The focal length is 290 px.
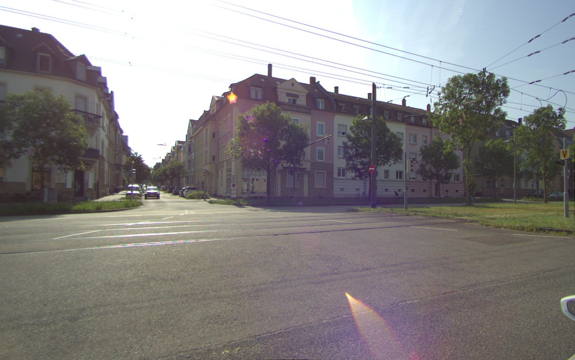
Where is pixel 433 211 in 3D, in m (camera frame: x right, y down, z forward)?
(7.96, 1.58, 16.37)

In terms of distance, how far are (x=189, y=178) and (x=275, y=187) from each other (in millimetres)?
36661

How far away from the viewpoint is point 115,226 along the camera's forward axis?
30.9ft

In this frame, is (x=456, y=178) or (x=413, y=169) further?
(x=456, y=178)

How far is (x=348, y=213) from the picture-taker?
48.5 feet

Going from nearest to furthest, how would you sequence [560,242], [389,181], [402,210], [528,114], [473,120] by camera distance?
[560,242], [402,210], [473,120], [528,114], [389,181]

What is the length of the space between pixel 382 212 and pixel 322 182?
27052mm

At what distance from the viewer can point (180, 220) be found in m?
11.8

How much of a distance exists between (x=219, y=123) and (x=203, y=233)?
37016 millimetres

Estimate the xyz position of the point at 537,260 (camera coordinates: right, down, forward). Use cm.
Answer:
(514, 157, 611)

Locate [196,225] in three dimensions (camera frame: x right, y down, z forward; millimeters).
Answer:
(-3169, 1396, 10015)

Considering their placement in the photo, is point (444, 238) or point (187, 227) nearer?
point (444, 238)

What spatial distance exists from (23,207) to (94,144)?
16741 mm

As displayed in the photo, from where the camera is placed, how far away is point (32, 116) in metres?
19.5

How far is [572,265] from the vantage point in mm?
5898

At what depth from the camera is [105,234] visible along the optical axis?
7947mm

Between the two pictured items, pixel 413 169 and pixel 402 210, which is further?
pixel 413 169

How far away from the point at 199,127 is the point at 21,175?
105 ft

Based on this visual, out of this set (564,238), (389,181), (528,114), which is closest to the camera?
(564,238)

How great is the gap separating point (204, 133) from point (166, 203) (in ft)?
77.0

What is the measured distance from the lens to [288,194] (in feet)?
131

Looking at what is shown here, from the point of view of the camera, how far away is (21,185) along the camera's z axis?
27675mm

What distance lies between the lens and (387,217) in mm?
12998
